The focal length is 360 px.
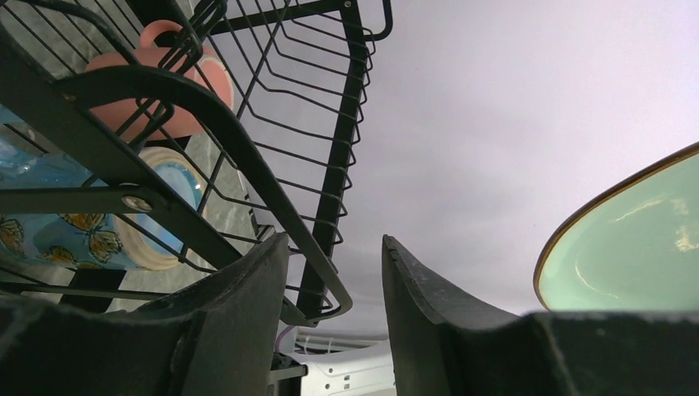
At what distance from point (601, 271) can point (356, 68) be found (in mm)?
270

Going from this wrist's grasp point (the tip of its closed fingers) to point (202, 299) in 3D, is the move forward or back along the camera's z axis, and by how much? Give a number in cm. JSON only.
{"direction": "back", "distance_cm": 7.0}

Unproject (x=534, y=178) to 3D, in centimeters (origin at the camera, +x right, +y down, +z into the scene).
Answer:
(28.3, -3.3, 53.9)

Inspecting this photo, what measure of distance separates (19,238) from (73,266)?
36 mm

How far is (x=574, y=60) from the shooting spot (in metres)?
0.453

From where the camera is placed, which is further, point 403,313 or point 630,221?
point 630,221

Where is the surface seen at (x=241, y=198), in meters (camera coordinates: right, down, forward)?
(-0.177, -0.003, 0.586)

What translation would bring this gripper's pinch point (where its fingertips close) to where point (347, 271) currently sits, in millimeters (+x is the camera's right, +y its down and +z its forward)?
(4, 122, 556)

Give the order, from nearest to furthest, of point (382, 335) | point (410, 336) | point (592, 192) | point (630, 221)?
1. point (410, 336)
2. point (630, 221)
3. point (592, 192)
4. point (382, 335)

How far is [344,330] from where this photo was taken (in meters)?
0.791

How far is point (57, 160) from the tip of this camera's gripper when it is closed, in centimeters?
21.6

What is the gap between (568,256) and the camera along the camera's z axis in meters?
0.181

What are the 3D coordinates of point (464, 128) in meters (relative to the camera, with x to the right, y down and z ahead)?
(0.171, -0.106, 0.525)

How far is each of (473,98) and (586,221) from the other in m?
0.380

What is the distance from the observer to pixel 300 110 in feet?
1.843

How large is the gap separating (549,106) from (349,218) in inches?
13.97

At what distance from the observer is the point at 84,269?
0.818 ft

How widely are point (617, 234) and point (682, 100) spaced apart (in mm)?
436

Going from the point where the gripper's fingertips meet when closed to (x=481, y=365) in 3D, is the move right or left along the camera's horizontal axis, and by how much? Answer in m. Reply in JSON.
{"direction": "right", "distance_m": 0.024}

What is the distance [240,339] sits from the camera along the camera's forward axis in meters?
0.086

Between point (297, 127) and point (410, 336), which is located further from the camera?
point (297, 127)

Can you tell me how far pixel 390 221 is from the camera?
628 millimetres

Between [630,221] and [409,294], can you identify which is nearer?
[409,294]

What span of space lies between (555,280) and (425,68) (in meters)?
0.376

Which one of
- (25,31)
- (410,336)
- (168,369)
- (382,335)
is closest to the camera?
(168,369)

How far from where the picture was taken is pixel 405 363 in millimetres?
93

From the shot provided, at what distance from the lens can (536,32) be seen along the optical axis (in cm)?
44.8
